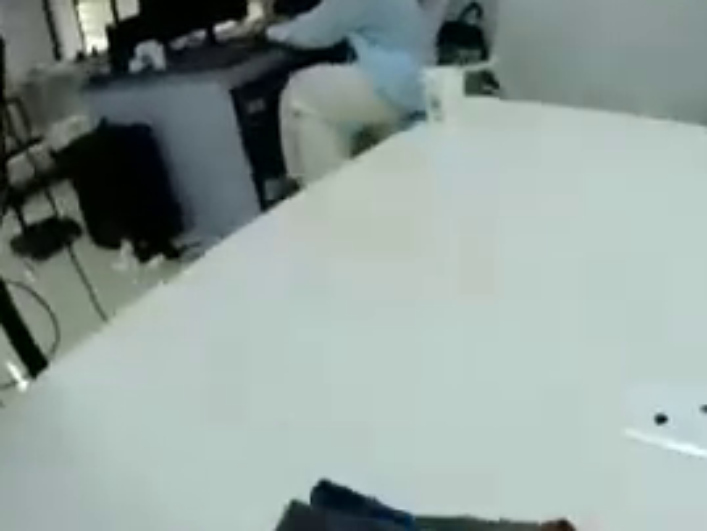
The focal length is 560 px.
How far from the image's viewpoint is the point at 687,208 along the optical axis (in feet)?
1.678

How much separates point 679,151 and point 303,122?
1497mm

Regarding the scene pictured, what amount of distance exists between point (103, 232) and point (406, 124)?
5.108 feet

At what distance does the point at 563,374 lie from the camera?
356mm

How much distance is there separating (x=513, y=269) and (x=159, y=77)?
2.029 metres

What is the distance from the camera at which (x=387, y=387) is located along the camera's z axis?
381mm

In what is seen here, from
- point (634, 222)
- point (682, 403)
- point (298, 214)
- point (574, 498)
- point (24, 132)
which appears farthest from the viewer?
point (24, 132)

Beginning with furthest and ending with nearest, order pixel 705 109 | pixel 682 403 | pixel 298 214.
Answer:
pixel 705 109 → pixel 298 214 → pixel 682 403

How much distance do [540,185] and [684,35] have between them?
6.412 feet

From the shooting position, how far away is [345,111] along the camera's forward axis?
6.201ft

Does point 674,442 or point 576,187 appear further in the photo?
point 576,187

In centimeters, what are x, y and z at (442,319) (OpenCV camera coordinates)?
(7.0, 4.3, 43.4)

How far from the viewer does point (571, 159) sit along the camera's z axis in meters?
0.659

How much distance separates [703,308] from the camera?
378 mm

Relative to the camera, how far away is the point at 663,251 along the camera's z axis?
0.456m

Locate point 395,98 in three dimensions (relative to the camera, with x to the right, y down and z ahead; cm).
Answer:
(13.6, -56.5, 182.3)

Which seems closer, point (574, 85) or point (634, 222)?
point (634, 222)

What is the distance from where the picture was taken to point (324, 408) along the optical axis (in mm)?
374

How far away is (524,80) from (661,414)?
2.246 metres

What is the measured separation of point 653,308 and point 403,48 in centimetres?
164.7

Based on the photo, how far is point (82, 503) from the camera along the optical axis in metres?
0.330

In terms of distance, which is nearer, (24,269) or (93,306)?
(93,306)

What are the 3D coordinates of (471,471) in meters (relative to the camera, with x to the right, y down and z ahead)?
(0.068, 0.121, 0.305)
